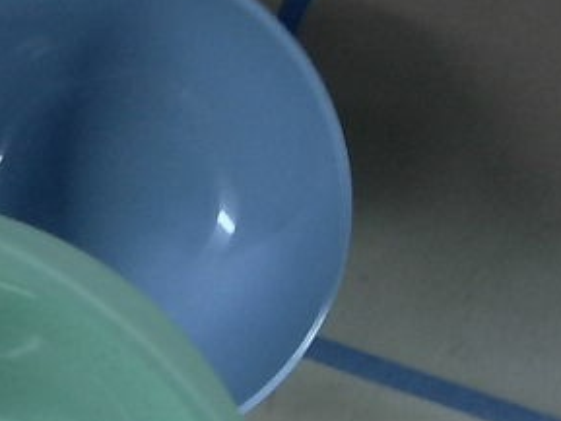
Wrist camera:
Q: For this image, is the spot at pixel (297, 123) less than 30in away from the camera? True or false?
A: True
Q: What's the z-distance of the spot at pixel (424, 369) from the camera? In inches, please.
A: 13.7in
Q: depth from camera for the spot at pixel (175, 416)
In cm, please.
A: 17.9cm
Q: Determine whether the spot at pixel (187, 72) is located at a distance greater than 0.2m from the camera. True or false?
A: True
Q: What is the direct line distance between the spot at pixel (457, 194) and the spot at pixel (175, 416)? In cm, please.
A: 19.0cm
